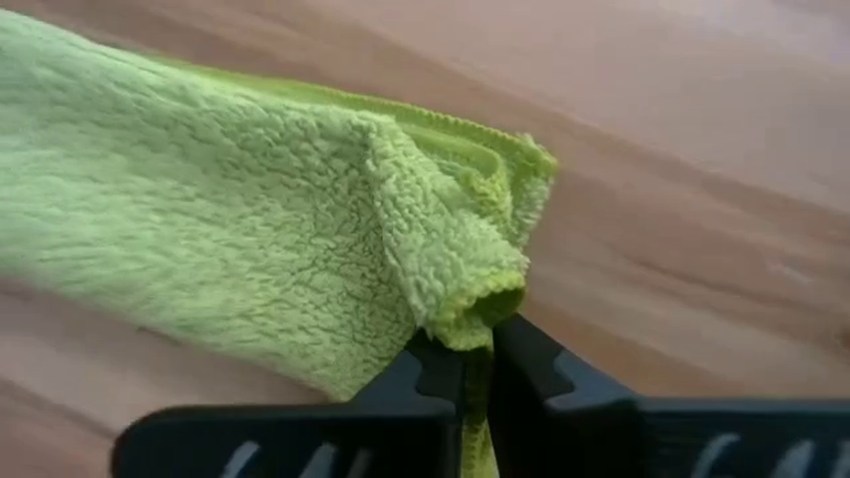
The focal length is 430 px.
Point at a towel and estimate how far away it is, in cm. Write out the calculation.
Position in the image: (294, 218)
Edges: (217, 350), (280, 80)
Span in pixels = √((280 − 217)² + (350 − 80)²) = 277 px
Actual span ≈ 7.7 cm
Distance from the camera = focal length × actual span ÷ span in pixels = 430 × 7.7 ÷ 277 = 12.0 cm
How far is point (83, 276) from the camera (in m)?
0.112
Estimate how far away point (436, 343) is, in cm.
7.8
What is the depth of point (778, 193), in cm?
11.4
